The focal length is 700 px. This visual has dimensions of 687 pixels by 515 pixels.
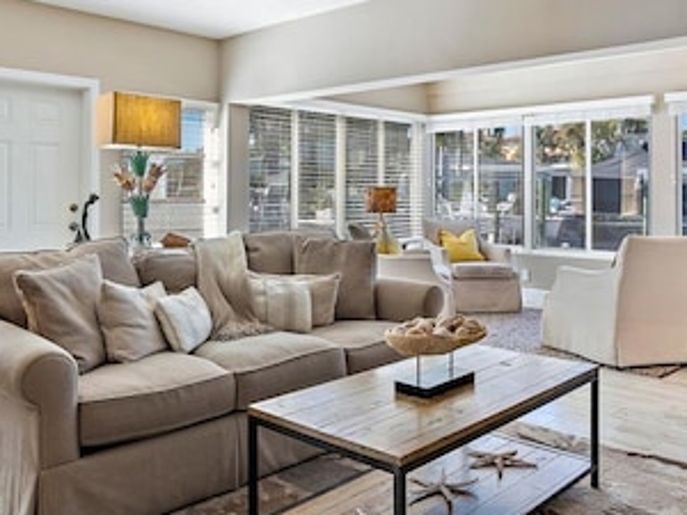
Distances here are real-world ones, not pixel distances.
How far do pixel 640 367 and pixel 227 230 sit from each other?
3.49m

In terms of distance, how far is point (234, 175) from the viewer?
20.8ft

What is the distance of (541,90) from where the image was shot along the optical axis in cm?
728

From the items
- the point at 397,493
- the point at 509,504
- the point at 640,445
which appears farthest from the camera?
the point at 640,445

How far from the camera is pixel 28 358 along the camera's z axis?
7.72ft

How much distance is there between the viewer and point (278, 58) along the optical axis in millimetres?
5709

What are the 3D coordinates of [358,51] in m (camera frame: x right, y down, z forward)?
(0.11, -1.56, 5.13)

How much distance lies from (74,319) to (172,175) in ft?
11.2

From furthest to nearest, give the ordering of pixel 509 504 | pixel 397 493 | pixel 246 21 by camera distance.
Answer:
pixel 246 21 > pixel 509 504 > pixel 397 493

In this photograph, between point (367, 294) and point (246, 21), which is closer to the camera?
point (367, 294)

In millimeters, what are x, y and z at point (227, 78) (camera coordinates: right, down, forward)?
(-1050, -1625, 6169)

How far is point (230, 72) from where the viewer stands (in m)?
6.14

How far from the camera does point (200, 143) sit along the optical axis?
6.29 metres

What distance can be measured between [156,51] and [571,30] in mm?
3428

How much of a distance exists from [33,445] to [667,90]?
19.7 ft

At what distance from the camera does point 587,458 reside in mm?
3046

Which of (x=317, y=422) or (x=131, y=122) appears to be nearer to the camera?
(x=317, y=422)

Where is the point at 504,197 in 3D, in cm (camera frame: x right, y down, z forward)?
(182, -70, 791)

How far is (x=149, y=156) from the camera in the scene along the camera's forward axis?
5888mm

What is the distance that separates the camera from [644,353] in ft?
16.2

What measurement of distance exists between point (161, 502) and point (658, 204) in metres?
5.52

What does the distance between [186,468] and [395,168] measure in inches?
237

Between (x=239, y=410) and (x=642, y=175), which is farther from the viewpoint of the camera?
(x=642, y=175)
